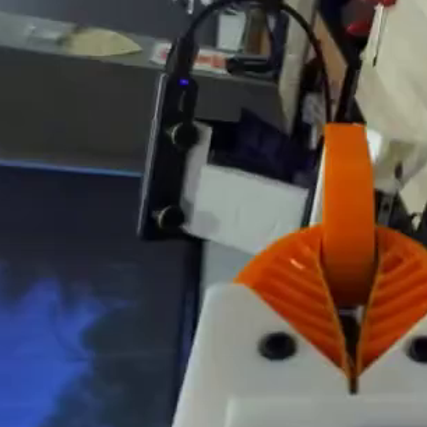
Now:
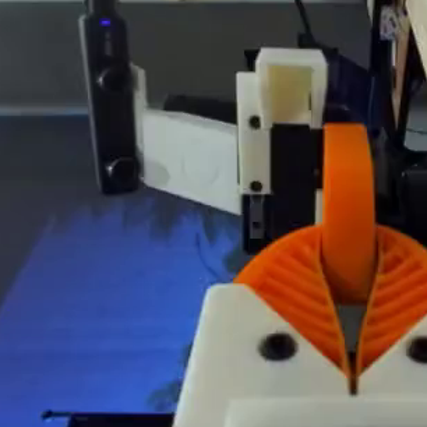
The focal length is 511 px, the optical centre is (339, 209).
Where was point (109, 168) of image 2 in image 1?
[158, 215]
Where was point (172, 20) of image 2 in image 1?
[72, 75]
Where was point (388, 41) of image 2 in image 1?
[309, 124]
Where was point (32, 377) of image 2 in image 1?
out of view
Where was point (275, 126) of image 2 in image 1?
hidden
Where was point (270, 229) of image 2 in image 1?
hidden
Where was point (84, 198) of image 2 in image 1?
out of view
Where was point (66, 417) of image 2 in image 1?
out of view
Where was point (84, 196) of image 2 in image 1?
out of view
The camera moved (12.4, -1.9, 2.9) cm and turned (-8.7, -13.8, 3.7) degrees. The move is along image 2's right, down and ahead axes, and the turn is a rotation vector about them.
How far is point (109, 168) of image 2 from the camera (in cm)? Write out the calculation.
Match in image 1: (158, 215)
Lens distortion: small
With the camera's turn undone = (158, 215) rotated by (8.7, 13.8, -3.7) degrees = (285, 146)
Parallax in x = 285 − 109 = 176 px
Pixels from centre = 285 − 339 = -54 px
Depth = (focal length × move right − pixels from centre × move ahead) / parallax = (511 × 12.4 − (-54) × 2.9) / 176 = (6336.4 − (-156.6)) / 176 = 6493 / 176 = 36.9 cm
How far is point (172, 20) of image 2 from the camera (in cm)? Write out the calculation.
Match in image 1: (72, 75)
Lens distortion: small
With the camera's turn undone = (72, 75) rotated by (8.7, 13.8, -3.7) degrees = (195, 18)
Parallax in x = 195 − 172 = 23 px
Pixels from centre = 195 − 339 = -144 px
Depth = (focal length × move right − pixels from centre × move ahead) / parallax = (511 × 12.4 − (-144) × 2.9) / 23 = (6336.4 − (-417.6)) / 23 = 6754 / 23 = 293.7 cm
